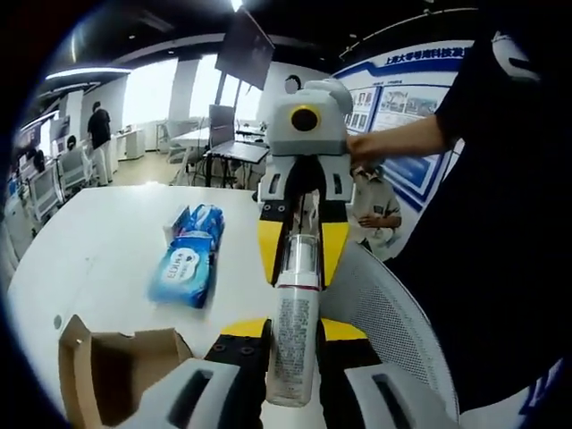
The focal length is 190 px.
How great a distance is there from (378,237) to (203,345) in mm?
995

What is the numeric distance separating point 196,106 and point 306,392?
4.599 meters

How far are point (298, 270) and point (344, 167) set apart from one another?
108 mm

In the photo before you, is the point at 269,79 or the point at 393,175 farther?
the point at 269,79

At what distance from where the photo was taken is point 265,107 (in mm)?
3382

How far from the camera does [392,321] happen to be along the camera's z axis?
237mm

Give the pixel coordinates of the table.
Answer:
(98, 241)

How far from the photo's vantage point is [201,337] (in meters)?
0.256

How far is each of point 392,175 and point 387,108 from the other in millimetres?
938

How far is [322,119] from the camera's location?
0.140 metres

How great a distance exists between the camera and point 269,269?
127 mm

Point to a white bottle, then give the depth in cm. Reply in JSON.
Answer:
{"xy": [292, 335], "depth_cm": 9.5}

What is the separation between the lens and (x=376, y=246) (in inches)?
37.65

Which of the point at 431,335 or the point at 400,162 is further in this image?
the point at 400,162

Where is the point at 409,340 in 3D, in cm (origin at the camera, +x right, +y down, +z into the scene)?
(16.6, 15.8, 20.0)

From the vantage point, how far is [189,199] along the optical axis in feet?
1.973

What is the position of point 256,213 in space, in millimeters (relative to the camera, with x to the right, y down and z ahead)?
(-127, -60, 615)

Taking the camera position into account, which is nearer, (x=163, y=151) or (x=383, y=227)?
(x=383, y=227)

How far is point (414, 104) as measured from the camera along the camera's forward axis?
4.270ft
